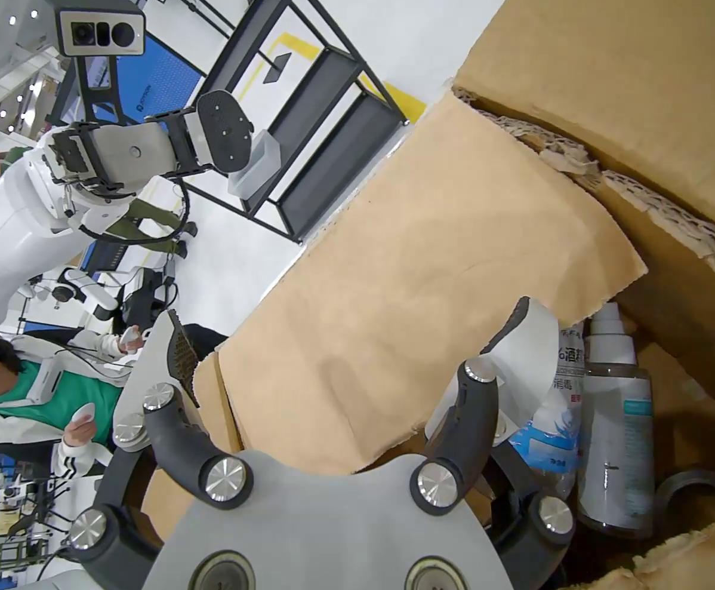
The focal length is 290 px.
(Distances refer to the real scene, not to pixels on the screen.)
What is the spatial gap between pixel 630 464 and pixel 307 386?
186 millimetres

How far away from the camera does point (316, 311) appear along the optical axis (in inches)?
7.06

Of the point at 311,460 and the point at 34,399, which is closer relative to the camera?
the point at 311,460

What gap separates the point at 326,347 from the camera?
0.174 metres

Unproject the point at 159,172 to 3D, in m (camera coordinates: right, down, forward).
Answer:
(-0.164, -0.100, 0.220)

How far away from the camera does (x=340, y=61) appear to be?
1.099m

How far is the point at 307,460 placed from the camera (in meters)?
0.168

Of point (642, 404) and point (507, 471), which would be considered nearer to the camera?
point (507, 471)

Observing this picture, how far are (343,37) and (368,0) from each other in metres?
1.255

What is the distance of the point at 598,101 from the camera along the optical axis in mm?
99

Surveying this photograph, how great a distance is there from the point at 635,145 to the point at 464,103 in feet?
0.286

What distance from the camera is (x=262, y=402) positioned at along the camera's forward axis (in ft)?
0.598

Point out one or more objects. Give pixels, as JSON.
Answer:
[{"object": "blue-labelled bottle", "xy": [547, 410]}, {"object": "clear spray bottle", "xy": [611, 420]}, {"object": "dark tape roll", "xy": [683, 482]}]

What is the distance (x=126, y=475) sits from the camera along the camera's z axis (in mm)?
67

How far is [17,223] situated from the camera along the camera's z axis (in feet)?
0.870

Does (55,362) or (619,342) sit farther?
(55,362)

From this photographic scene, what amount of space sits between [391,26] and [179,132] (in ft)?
6.154

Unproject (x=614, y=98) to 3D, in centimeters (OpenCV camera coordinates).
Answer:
(9.0, -6.9, 9.4)
